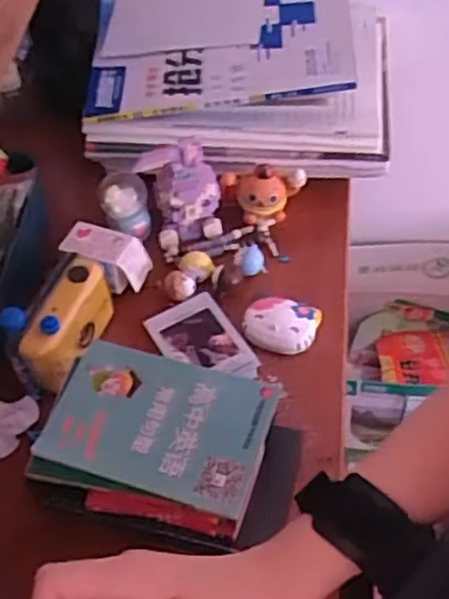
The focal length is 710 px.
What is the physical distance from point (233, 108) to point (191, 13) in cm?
24.4

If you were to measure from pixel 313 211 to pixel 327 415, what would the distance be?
8.10 inches

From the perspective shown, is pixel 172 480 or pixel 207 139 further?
pixel 207 139

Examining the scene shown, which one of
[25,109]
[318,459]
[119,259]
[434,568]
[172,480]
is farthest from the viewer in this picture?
[25,109]

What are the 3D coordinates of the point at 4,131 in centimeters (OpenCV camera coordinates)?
(-25.3, -19.1, 82.7)

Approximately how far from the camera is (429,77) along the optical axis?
86.0cm

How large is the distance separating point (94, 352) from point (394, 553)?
0.27 metres

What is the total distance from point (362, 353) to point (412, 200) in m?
0.33

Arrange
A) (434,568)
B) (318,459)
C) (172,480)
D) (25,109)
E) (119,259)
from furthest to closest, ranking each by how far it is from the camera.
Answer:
(25,109) → (119,259) → (318,459) → (172,480) → (434,568)

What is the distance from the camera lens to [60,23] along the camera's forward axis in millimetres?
730

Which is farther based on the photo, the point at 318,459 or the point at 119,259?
the point at 119,259

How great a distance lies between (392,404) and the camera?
1003 millimetres

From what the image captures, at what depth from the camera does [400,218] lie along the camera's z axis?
3.476 ft

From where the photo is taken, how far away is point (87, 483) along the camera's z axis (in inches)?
18.17

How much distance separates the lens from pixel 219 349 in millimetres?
612

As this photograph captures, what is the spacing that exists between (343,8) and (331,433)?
1.541ft

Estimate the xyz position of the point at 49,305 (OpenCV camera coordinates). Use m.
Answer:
(-0.140, 0.006, 0.571)

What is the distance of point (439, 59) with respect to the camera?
83.7 cm

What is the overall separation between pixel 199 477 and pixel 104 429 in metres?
0.08

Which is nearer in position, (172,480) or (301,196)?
(172,480)

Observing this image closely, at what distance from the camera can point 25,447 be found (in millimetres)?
579

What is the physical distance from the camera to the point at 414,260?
3.674 feet

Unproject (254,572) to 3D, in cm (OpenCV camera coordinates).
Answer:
(1.4, 13.1, 33.2)
